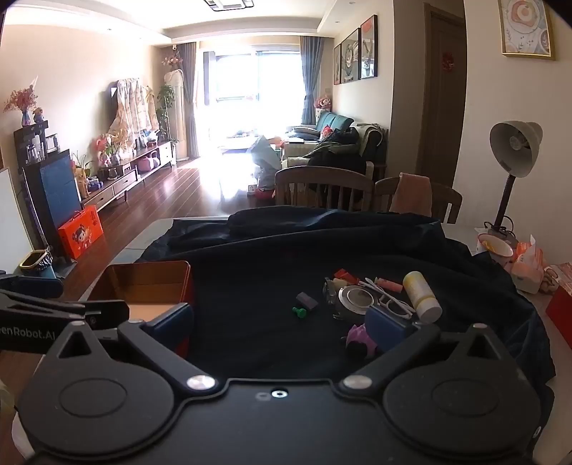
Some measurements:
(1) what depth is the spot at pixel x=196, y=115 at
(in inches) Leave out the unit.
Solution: 159.8
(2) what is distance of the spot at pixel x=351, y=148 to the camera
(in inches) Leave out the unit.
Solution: 74.6
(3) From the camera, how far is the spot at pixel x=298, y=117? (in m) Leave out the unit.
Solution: 4.350
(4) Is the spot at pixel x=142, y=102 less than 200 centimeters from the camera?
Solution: no
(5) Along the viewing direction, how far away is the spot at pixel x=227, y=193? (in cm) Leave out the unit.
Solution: 302.0
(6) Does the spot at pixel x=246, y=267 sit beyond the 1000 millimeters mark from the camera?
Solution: no
